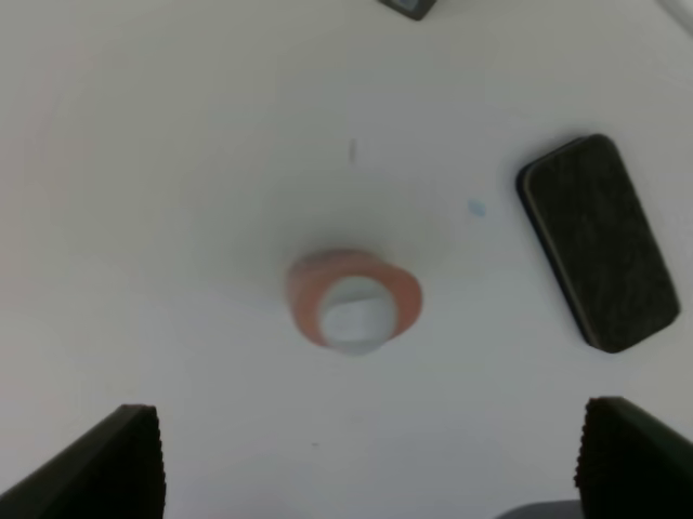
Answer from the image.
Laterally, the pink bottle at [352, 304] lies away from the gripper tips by 0.3 cm left.
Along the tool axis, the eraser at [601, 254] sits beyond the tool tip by 22.1 cm.
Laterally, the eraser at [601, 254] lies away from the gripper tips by 13.0 cm right.
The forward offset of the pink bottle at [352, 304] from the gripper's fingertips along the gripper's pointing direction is 10.3 cm.
